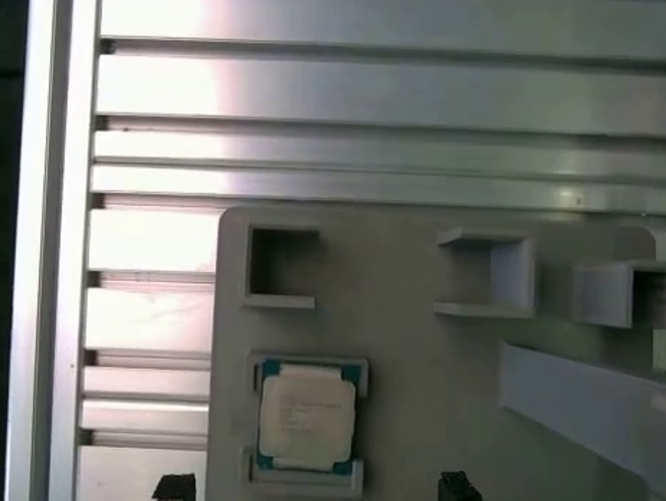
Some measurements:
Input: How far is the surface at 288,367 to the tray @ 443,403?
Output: 3.2 inches
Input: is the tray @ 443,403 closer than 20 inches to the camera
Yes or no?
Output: yes
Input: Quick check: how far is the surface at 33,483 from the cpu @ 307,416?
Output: 5.7 inches
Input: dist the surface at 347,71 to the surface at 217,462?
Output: 8.1 inches
